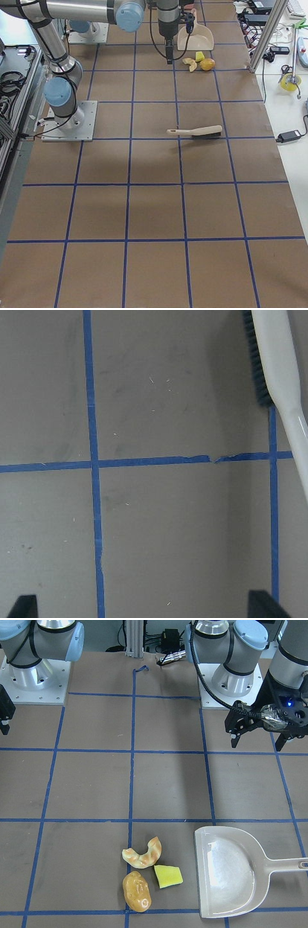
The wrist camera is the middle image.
### how to center the jaws on the beige hand brush @ (285, 393)? left or right, up or down, how much
18 cm to the right; 13 cm up.

### Along the gripper's pointing direction, would the beige hand brush @ (285, 393) lie beyond a 17 cm advance? Return a boolean.
True

